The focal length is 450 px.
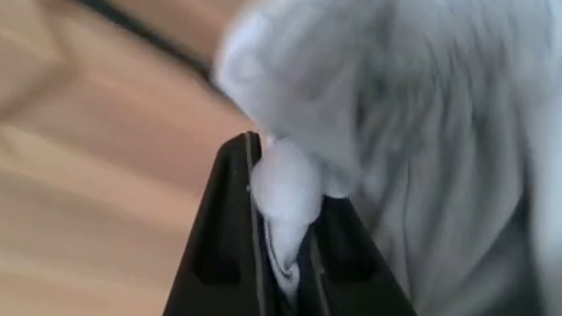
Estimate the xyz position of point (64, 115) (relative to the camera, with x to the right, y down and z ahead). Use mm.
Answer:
(-300, -60, 586)

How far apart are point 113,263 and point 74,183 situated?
0.212 metres

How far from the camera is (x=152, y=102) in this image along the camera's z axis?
0.682 meters

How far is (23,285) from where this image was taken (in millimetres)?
688

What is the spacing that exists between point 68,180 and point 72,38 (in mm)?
209

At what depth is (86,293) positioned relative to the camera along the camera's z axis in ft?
2.537

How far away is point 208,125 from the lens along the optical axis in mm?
765

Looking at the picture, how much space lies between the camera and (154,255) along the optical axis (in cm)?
82.3

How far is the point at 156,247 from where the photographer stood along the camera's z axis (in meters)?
0.814

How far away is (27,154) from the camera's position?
57.3 centimetres

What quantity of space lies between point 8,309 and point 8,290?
0.160 feet

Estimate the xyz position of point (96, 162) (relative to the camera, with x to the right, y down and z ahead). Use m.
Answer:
(-0.278, 0.007, 0.638)

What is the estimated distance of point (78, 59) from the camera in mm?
578

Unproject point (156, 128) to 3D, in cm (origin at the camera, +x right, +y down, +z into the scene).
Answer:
(-20.3, -4.8, 70.3)

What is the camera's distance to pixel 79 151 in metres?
0.615
